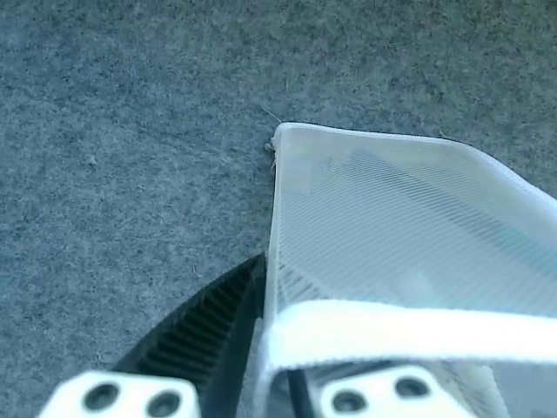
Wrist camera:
Compute the depth of the spot at column 305, row 158 in camera coordinates. Answer in millimetres. Just the number.
255
Compute the depth of the spot at column 119, row 40 in camera coordinates. Answer in millimetres. Just the number.
279
Compute the depth of the spot at column 38, row 212 in camera coordinates. Answer in millimetres. Just the number.
269
